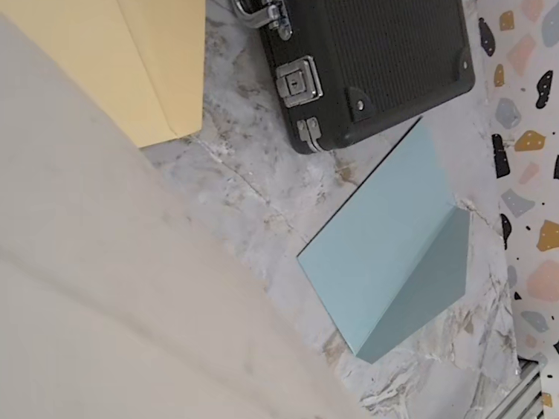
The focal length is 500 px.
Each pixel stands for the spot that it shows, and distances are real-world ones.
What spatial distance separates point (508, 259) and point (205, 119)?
500mm

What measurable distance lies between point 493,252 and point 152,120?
1.468 ft

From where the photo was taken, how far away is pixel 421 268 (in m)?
0.495

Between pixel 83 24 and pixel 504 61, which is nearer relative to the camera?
pixel 83 24

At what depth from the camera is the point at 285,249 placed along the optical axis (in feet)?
1.316

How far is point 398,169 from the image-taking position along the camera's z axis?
0.488 m

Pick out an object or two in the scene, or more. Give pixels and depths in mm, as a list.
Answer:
- light teal envelope [392,244]: 480 mm

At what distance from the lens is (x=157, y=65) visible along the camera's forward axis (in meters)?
0.334

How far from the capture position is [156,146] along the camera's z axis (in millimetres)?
341

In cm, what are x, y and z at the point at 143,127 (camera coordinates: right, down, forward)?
(-8.4, -4.7, 33.5)

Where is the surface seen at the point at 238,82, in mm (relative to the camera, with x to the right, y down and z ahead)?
(-28, -84, 376)

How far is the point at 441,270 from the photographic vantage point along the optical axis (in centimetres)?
48.6

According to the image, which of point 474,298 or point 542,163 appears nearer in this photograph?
point 474,298

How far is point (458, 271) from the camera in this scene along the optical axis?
47.7 centimetres

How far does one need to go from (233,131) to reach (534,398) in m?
0.579

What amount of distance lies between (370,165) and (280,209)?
0.113m

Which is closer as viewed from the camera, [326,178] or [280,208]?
[280,208]

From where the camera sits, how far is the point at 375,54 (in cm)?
37.9
